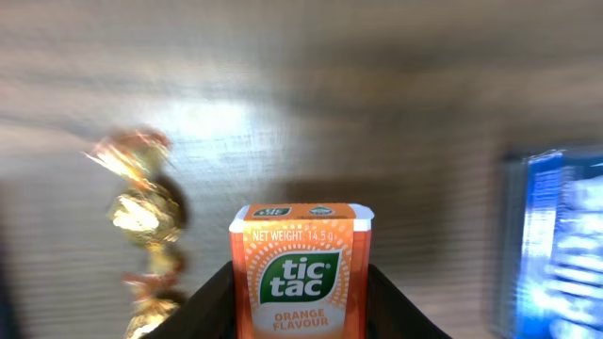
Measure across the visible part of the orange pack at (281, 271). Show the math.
Real span ≈ 3.4 cm
Edges: (235, 271), (366, 271)
Span in pixels = 366 − 235 = 131 px
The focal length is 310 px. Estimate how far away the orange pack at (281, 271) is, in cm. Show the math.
Depth = focal length × real span / span in pixels = 310 × 3.4 / 131 = 8.0 cm
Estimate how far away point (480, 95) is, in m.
0.114
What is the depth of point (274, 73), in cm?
11.4
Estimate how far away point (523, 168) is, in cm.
10.0
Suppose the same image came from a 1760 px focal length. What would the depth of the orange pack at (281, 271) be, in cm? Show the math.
Depth = focal length × real span / span in pixels = 1760 × 3.4 / 131 = 45.7 cm
